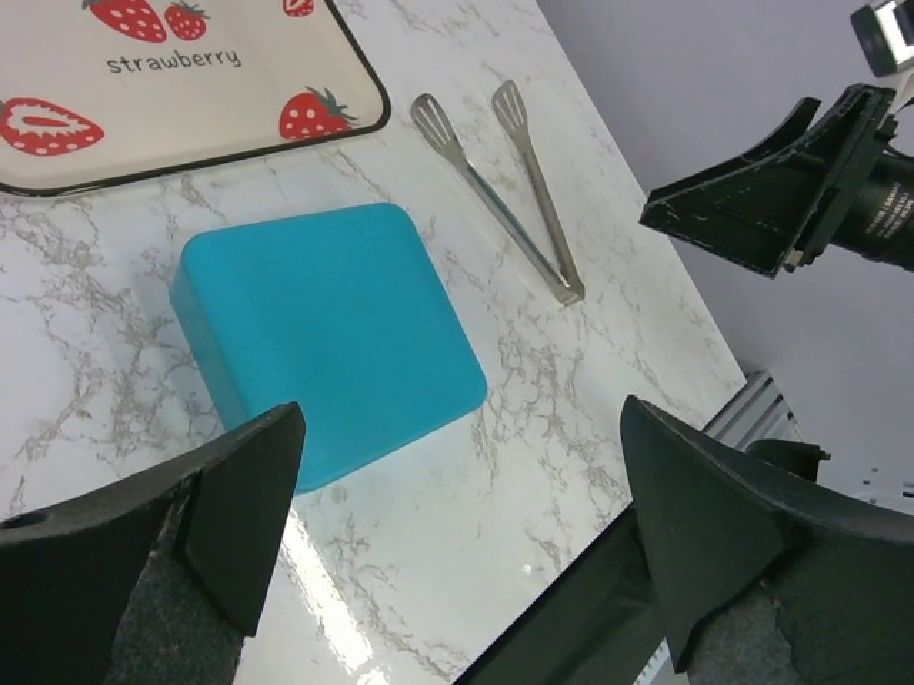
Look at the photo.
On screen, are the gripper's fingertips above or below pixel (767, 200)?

below

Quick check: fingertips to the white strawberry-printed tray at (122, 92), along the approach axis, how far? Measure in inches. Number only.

13.5

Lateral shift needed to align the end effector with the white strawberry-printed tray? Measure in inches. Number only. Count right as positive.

-10.3

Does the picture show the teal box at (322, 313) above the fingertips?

yes

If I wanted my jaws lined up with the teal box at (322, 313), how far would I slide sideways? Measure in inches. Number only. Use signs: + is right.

-3.8

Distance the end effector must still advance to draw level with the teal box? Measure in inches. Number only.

7.3

